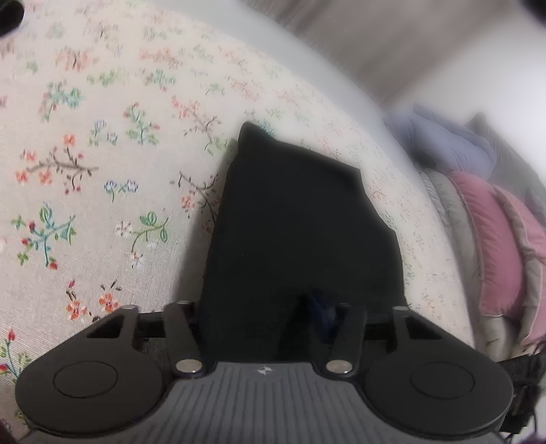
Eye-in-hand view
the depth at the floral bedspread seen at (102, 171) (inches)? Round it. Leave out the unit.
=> 5
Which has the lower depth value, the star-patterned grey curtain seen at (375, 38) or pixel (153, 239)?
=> pixel (153, 239)
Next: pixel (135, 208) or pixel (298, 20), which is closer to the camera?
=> pixel (135, 208)
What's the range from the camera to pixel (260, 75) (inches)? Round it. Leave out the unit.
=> 14
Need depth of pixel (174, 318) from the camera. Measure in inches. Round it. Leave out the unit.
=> 3
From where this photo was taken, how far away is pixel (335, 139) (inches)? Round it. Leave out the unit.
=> 16
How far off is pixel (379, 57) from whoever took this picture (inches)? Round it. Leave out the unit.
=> 70
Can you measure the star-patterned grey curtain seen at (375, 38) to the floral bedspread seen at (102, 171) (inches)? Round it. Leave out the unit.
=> 99
